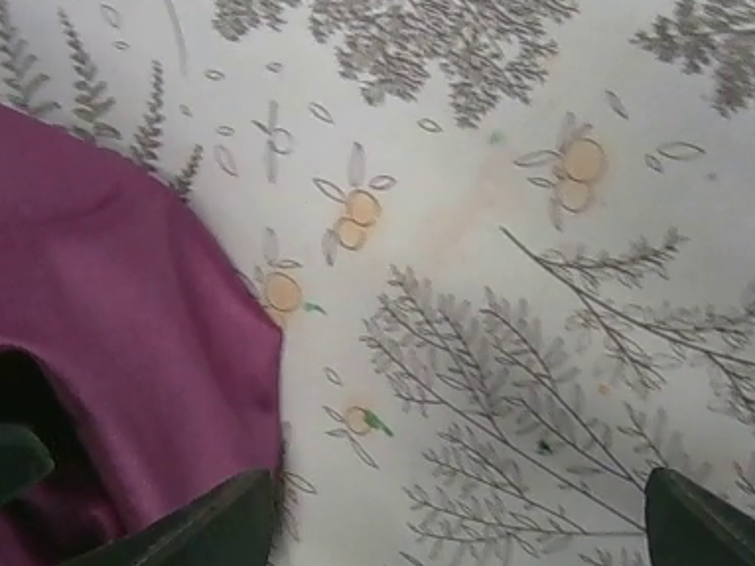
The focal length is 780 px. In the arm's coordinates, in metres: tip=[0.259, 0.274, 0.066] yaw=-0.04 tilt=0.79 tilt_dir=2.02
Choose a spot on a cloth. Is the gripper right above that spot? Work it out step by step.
Cloth: pixel (75, 306)
Going straight down, the gripper lands at: (547, 430)
Gap right in the image ≈ -0.098 m
Gap up in the image ≈ 0.031 m
Image right, in the arm's axes = (cos(yaw), sin(yaw)) = (cos(-0.04), sin(-0.04)) = (0.999, -0.040)
Image up, in the arm's axes = (-sin(yaw), cos(yaw)) = (0.040, 0.999)
Move = gap right * image right + gap up * image up = -0.098 * (0.999, -0.040) + 0.031 * (0.040, 0.999) = (-0.097, 0.035) m
Goal = tip + move = (0.259, 0.274) + (-0.097, 0.035) = (0.162, 0.309) m
Distance to move = sqrt((-0.097)^2 + 0.035^2) = 0.103 m
Lined up (within 0.02 m)? 0.103 >= 0.02, so no
